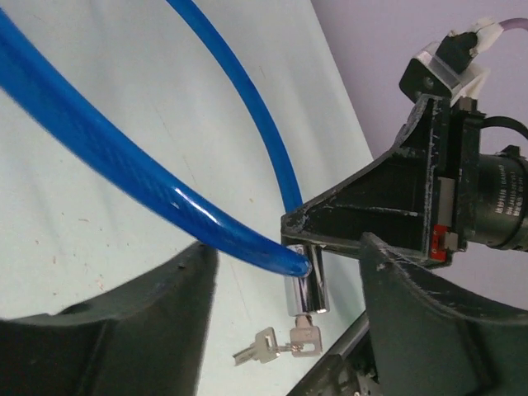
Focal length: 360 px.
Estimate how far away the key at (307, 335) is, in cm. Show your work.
True size ≈ 1.8 cm
Edge pixels: (289, 337), (320, 334)
Size in pixels = √((320 - 289)² + (337 - 334)²) = 31 px
Distance from the camera = focal length · true size / size in pixels = 360 · 1.8 / 31 = 20.9 cm
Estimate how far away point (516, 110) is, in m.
0.60
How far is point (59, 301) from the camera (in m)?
0.26
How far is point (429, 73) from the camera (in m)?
0.23
